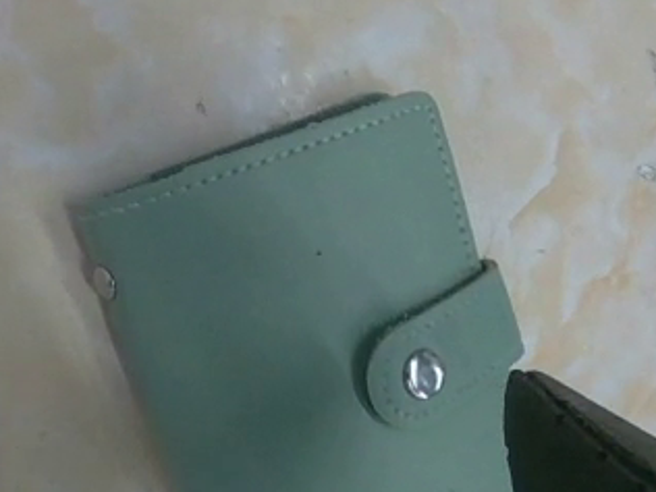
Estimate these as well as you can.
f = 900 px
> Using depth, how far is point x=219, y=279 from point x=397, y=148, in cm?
4.5 centimeters
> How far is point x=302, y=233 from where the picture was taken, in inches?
6.8 inches
